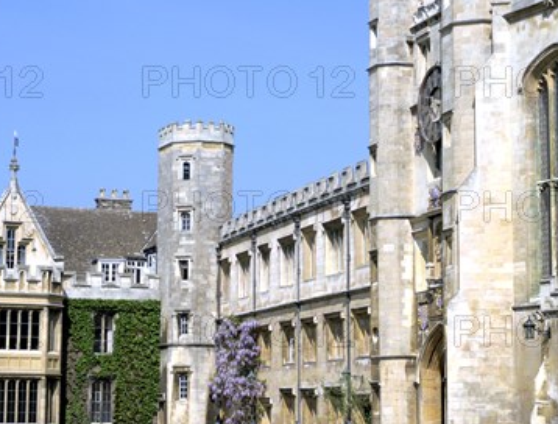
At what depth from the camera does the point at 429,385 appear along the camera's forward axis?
132 feet

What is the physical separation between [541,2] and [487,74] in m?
2.35

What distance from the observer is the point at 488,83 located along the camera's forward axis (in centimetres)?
3691

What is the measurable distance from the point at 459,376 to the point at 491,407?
1.06 m

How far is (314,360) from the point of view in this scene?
52.7 meters

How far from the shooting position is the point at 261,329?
191 feet

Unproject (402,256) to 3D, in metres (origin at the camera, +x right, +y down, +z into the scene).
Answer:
(3.42, 1.23, 41.71)

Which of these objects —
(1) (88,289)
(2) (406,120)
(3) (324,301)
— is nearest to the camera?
(2) (406,120)

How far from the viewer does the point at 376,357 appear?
1643 inches

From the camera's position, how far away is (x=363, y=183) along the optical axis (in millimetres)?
48780

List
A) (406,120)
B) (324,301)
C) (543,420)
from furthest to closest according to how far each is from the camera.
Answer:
1. (324,301)
2. (406,120)
3. (543,420)

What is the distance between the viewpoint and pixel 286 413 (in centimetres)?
5498

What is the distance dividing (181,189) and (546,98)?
28502 mm

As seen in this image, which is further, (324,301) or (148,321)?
(148,321)

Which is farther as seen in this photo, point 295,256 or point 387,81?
point 295,256

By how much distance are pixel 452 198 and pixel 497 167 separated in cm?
144

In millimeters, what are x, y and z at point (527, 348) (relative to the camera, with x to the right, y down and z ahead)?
(5825, 3194, 35422)

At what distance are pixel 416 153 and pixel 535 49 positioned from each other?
6.71 meters

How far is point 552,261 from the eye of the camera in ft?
116

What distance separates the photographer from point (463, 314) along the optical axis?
3623 centimetres

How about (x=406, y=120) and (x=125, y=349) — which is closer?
(x=406, y=120)

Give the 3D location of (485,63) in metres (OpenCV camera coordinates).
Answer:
(5.12, -3.69, 37.30)

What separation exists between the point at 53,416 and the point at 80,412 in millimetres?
1510
